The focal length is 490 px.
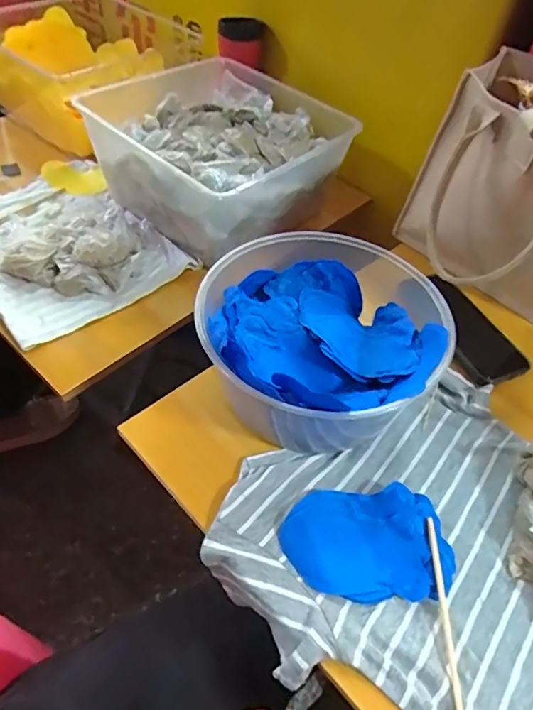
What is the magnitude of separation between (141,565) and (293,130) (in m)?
0.785

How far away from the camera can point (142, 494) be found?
3.107 ft

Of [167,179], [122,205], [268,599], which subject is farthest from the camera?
[122,205]

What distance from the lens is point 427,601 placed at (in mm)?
380

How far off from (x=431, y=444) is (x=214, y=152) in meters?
0.495

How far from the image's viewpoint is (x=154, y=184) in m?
0.650

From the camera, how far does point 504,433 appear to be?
0.486m

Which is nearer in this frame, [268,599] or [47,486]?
[268,599]

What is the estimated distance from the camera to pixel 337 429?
0.419 metres

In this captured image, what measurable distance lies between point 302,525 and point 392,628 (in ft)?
0.325

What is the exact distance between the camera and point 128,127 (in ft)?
2.335

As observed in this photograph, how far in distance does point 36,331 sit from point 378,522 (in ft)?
1.424

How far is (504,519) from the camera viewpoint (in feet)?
1.420

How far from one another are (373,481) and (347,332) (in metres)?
0.150

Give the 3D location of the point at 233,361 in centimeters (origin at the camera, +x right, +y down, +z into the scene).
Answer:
(-2.6, 0.5, 38.8)

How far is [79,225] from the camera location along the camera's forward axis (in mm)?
689

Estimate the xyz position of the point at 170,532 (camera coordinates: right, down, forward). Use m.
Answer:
(-0.180, 0.331, 0.916)

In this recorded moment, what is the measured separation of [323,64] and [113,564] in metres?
1.067

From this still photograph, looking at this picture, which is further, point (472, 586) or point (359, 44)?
point (359, 44)

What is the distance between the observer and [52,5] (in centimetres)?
90.1

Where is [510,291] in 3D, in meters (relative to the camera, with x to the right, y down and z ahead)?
(0.301, -0.078, 0.605)

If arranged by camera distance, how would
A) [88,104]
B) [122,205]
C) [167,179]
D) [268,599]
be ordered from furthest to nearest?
[122,205]
[88,104]
[167,179]
[268,599]

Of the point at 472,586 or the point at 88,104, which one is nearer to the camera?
the point at 472,586
